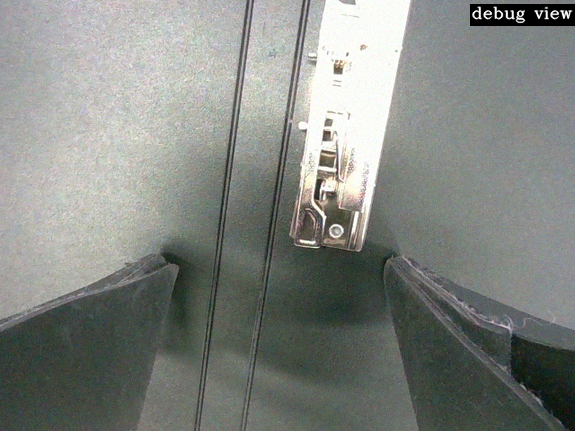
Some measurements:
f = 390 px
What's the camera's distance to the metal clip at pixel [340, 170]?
It's 5.7 inches away.
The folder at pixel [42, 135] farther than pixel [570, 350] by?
3.6 inches farther.
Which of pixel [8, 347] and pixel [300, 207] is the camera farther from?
The farther one is pixel [300, 207].
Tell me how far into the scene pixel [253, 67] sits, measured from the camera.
It's roughly 5.6 inches from the lens.
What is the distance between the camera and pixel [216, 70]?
It's roughly 5.6 inches from the lens.
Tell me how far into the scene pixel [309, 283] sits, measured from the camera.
Looks like 6.1 inches.
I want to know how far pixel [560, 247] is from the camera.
5.9 inches from the camera.
